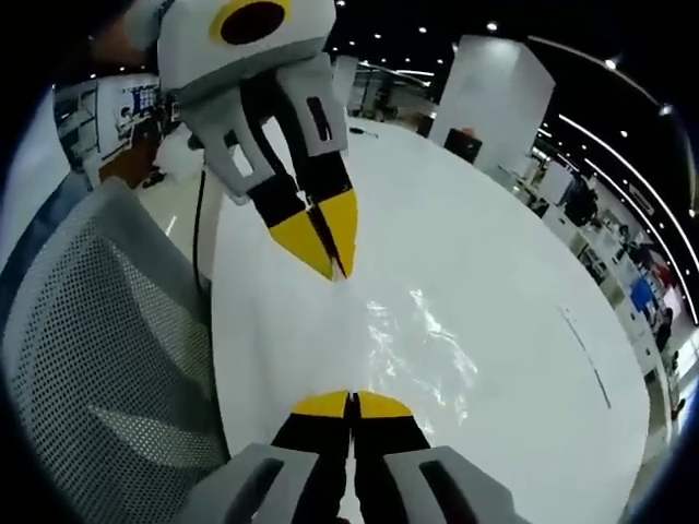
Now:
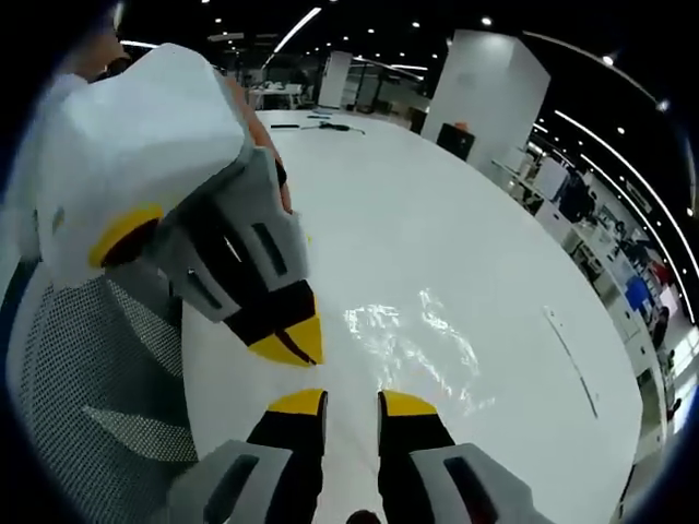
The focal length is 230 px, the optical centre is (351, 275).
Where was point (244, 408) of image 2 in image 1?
[280, 403]
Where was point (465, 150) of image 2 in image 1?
[472, 155]
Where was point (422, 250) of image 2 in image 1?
[444, 247]
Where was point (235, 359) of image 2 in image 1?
[269, 351]
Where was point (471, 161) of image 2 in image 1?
[478, 165]
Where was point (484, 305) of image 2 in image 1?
[504, 300]
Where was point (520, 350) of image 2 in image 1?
[539, 344]
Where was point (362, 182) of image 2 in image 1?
[381, 182]
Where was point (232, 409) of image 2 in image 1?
[267, 405]
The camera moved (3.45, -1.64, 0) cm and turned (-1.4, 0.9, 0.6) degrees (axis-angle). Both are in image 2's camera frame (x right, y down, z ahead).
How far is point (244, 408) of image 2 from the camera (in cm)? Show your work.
Match in image 1: (280, 403)
Lens distortion: too large to triangulate
Depth by eye ≈ 15.7 cm
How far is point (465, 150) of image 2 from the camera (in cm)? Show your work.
Match in image 1: (472, 155)
Lens distortion: too large to triangulate
Depth by eye ≈ 185.5 cm
